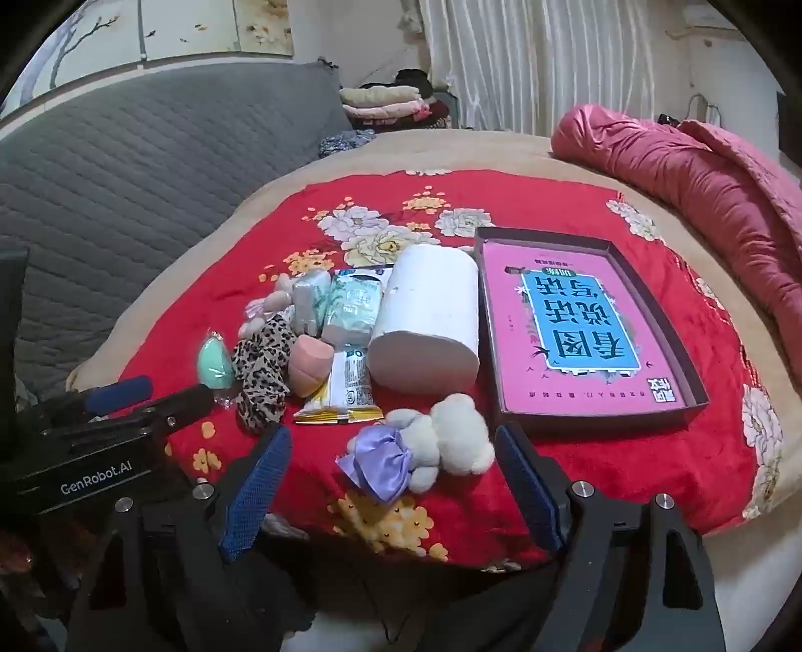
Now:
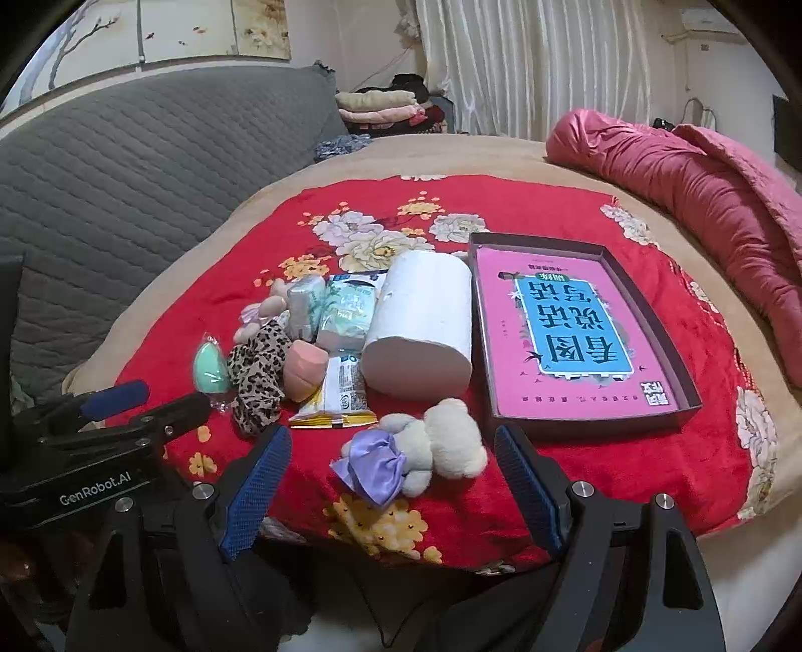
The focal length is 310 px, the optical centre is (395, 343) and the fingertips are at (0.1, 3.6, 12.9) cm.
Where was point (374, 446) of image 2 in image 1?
[380, 442]
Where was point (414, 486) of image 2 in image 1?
[420, 483]
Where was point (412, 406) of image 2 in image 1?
[418, 401]
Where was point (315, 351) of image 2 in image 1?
[320, 346]
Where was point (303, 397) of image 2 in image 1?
[308, 393]
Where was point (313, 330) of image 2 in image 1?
[318, 324]
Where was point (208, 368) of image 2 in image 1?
[212, 363]
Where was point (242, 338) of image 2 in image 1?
[246, 333]
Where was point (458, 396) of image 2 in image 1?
[466, 392]
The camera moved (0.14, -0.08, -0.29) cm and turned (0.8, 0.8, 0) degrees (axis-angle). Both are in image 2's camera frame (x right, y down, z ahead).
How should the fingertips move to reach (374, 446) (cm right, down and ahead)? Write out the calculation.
In image 1: (380, 442)
Lens distortion: small
Corrected for the turn = (380, 442) rotated by (-0.8, -0.8, 0) degrees = (376, 447)
Shift in x = 376 − 374 = 2 px, too small to triangulate
Estimated depth ≈ 20.8 cm
Right of the camera ≈ -1.5 cm
Down from the camera ≈ 7.2 cm
From the fingertips = (right, down, depth) − fingertips = (-1.5, 7.2, 20.8) − (0.1, 3.6, 12.9) = (-1.6, 3.6, 7.9) cm
Would the fingertips close on that exact spot? no
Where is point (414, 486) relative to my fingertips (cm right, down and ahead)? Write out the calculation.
In image 1: (420, 483)
Lens distortion: small
Corrected for the turn = (420, 483) rotated by (-0.8, -0.8, 0) degrees = (416, 488)
Shift in x = 416 − 414 = 2 px, too small to triangulate
Estimated depth ≈ 19.4 cm
Right of the camera ≈ 1.3 cm
Down from the camera ≈ 9.7 cm
From the fingertips = (right, down, depth) − fingertips = (1.3, 9.7, 19.4) − (0.1, 3.6, 12.9) = (1.2, 6.1, 6.5) cm
Would the fingertips close on that exact spot? no
